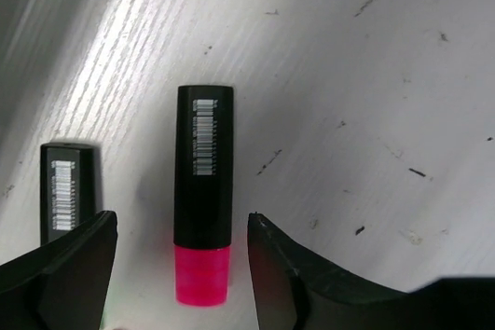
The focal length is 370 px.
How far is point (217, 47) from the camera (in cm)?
15.8
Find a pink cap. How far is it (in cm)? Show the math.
Position in the image: (201, 268)
Edges: (176, 275), (228, 276)
Size in pixels = √((228 − 176)² + (276 − 275)²) = 52 px
Physical size ≈ 2.5 cm
Depth = focal length × physical size ÷ size in pixels = 370 × 2.5 ÷ 52 = 17.8 cm
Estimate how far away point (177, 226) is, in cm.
17.0
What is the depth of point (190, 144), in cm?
15.8
